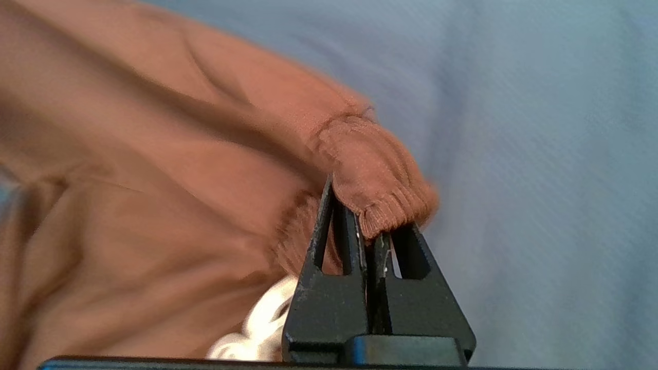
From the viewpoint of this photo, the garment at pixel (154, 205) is 9.6 in away.
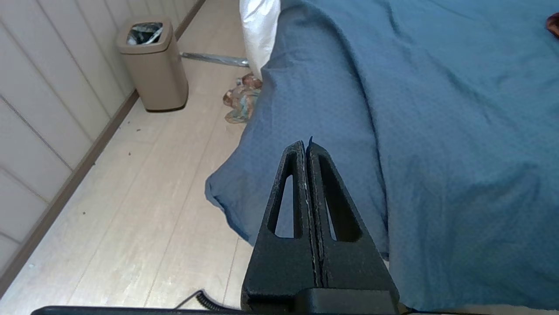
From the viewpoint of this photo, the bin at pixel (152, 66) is 43.2 in away.
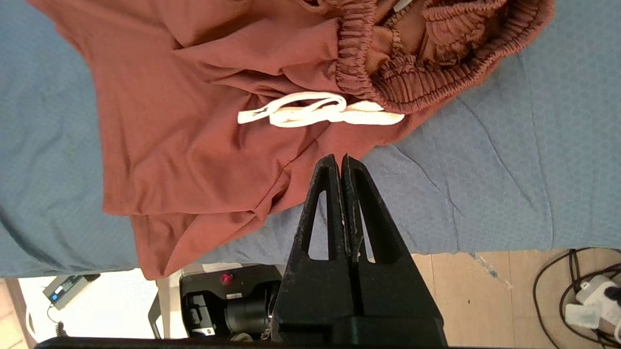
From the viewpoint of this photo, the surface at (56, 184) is 15.8 in away.
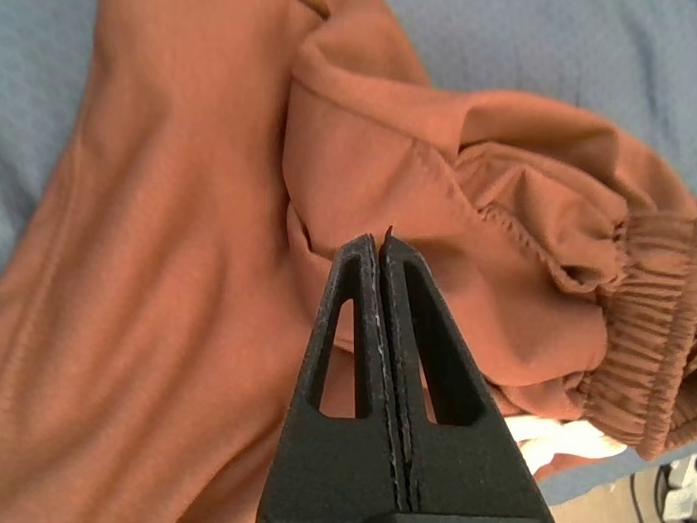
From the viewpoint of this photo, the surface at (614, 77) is 14.9 in away.
